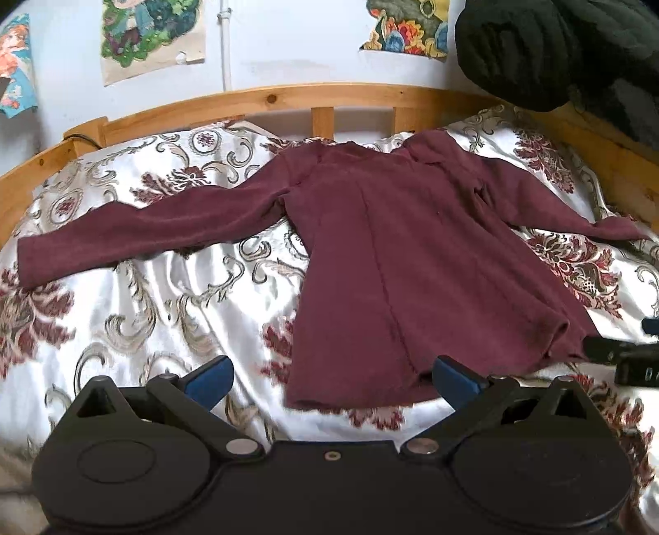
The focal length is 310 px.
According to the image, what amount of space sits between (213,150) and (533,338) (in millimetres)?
545

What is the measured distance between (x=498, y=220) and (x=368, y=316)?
0.28 metres

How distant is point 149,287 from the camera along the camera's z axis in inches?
11.20

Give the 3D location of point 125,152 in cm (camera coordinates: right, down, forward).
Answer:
(-34.2, -21.5, 38.8)

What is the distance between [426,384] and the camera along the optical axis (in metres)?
0.23

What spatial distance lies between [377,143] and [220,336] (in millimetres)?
514

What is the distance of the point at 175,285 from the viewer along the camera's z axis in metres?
0.30

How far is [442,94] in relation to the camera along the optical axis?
58.4 centimetres

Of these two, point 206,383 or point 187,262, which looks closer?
point 206,383

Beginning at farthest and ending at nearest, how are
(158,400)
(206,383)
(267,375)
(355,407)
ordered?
(267,375) → (355,407) → (206,383) → (158,400)

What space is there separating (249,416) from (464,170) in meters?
0.48

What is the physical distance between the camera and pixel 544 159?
0.47m

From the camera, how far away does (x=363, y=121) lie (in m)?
0.62

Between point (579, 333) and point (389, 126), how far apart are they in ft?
1.90

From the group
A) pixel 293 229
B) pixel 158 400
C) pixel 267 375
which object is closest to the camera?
pixel 158 400

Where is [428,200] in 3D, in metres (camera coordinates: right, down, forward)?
(0.140, -0.122, 0.429)

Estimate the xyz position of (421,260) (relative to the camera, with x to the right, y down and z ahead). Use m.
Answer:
(0.104, -0.026, 0.353)

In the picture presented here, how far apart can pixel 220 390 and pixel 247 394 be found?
4.70 inches

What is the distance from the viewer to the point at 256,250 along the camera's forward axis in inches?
15.10

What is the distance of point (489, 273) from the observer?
1.083 ft

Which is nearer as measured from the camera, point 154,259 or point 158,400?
point 158,400

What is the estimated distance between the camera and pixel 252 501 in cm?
4.3

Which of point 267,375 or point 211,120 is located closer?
point 267,375
